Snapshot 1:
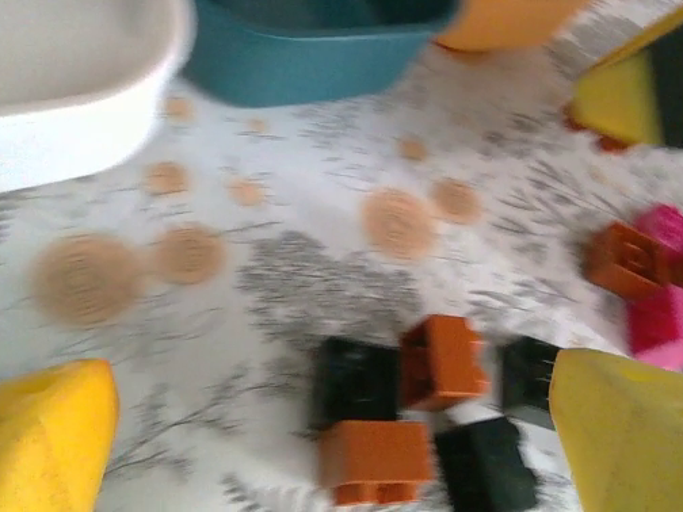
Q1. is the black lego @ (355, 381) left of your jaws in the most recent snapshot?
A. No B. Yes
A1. A

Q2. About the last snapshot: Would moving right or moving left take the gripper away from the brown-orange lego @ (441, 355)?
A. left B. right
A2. A

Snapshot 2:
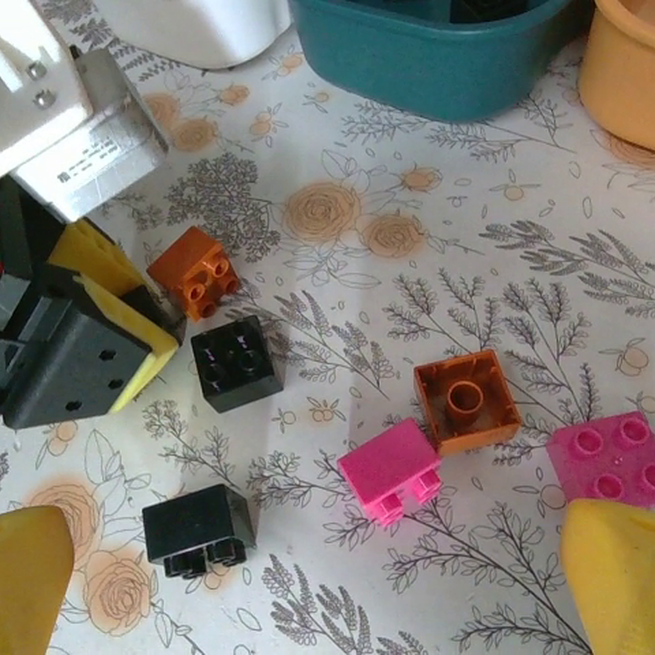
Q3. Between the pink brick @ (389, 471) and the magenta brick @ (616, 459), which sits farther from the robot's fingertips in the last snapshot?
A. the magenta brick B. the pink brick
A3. A

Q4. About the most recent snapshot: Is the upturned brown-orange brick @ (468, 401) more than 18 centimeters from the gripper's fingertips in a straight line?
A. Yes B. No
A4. B

